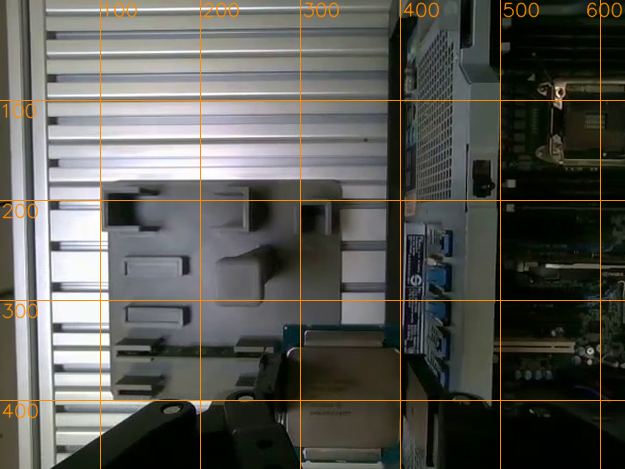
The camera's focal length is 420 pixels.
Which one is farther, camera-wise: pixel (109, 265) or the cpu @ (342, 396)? pixel (109, 265)
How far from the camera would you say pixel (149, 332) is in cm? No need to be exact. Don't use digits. thirty-nine centimetres
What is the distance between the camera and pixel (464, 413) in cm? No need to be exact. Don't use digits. eleven centimetres
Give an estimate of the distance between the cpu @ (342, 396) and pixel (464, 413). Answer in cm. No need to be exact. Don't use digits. six centimetres
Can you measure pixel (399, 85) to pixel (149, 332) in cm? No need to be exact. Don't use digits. thirty-two centimetres
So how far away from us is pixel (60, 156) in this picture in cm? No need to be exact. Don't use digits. forty centimetres
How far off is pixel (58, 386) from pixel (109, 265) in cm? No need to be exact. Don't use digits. thirteen centimetres
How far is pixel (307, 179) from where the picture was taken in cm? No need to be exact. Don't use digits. thirty-nine centimetres
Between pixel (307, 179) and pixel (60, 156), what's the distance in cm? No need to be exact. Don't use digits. twenty-four centimetres
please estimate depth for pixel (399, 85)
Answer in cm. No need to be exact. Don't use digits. thirty-seven centimetres
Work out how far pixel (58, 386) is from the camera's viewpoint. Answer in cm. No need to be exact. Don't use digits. forty centimetres
